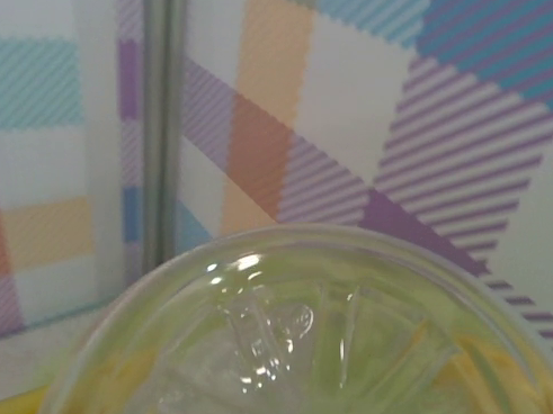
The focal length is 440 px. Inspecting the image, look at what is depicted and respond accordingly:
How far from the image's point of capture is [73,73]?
1.450 ft

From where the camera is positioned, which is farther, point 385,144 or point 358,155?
point 358,155

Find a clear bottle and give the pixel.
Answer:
(314, 384)

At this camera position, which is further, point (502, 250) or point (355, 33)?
point (355, 33)

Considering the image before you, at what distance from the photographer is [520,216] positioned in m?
0.211

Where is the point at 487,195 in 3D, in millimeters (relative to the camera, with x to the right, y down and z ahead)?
(109, -6, 223)

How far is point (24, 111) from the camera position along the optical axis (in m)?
0.435

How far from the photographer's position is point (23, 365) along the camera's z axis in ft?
1.680

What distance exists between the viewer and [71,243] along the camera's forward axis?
1.783 ft

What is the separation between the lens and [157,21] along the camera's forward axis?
432mm

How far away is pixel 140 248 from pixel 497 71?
0.509 metres

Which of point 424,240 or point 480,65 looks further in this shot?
point 424,240

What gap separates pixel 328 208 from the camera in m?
0.329

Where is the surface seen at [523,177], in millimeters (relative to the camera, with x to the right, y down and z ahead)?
(118, -14, 206)

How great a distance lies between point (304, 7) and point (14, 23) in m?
0.265

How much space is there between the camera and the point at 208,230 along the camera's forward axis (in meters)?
0.503

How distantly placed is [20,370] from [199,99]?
362 millimetres

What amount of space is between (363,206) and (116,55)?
1.023ft
